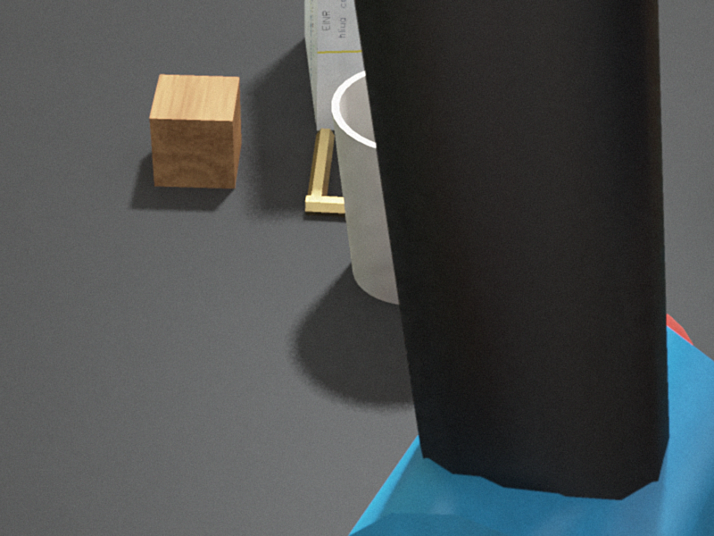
**Depth estimate for the hex key seen at x=321, y=180, please. Round it.**
73 cm

**Estimate how far from the lens the block seen at x=195, y=131 is. Round it.**
71 cm

**Quick one: depth of pixel x=457, y=448? Round it.**
35 cm

